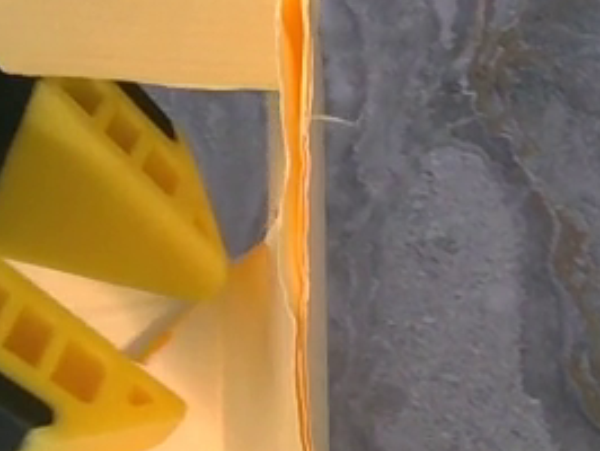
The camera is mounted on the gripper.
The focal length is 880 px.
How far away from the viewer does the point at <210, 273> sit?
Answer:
Approx. 210 mm
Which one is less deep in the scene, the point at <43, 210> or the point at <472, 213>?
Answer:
The point at <43, 210>
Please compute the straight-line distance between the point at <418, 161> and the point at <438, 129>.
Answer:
Approx. 16 mm
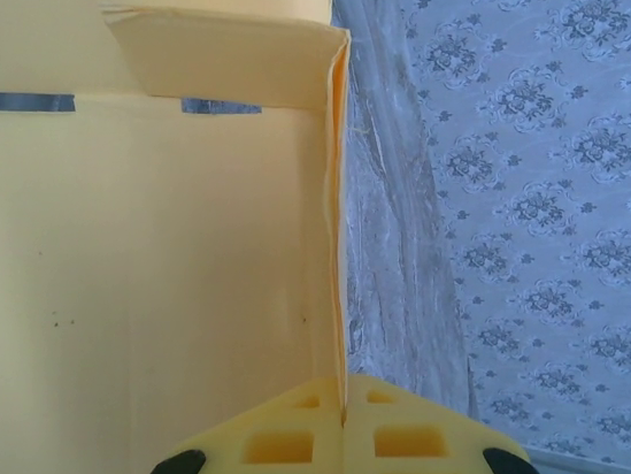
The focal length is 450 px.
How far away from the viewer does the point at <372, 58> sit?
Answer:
Approx. 380 mm
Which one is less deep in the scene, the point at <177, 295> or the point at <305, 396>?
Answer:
The point at <305, 396>
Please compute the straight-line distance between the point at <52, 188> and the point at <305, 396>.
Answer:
Approx. 72 mm
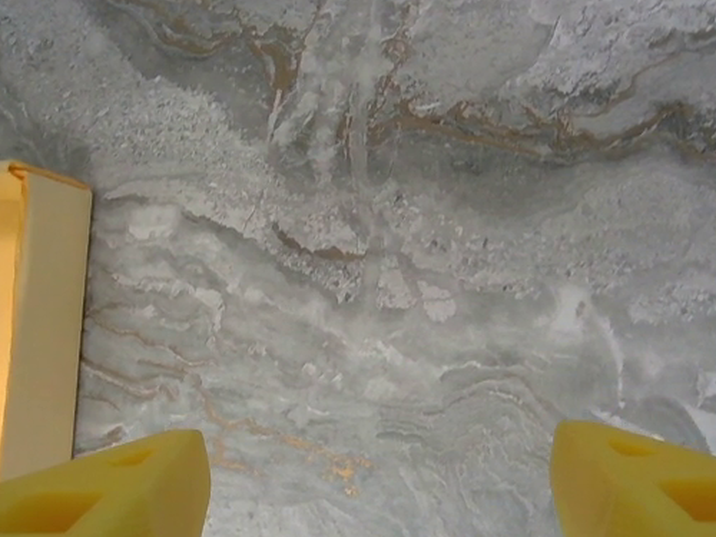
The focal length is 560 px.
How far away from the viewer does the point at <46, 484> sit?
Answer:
Approx. 75 mm
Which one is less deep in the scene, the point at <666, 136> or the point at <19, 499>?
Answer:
The point at <19, 499>
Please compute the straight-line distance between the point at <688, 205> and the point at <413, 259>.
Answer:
Approx. 98 mm
